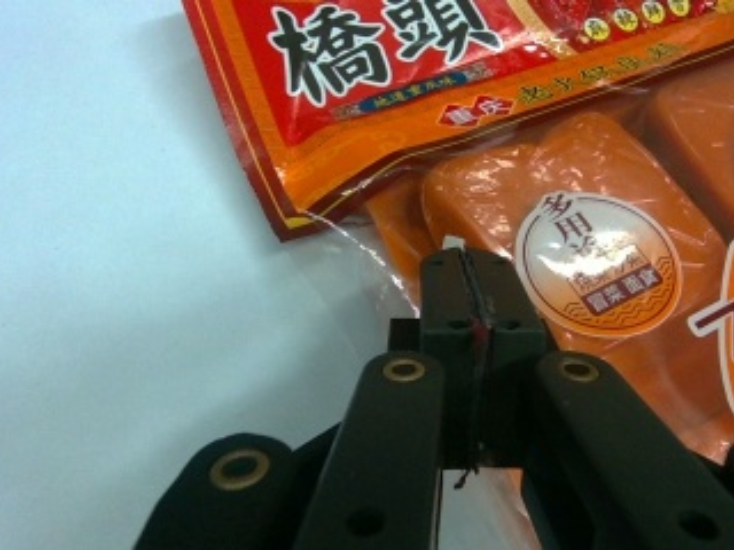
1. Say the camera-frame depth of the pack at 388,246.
10.8 centimetres.
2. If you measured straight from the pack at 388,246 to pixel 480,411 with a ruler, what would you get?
4.4 centimetres.
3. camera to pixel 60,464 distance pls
10.5 centimetres.
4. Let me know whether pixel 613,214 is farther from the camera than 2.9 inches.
Yep.
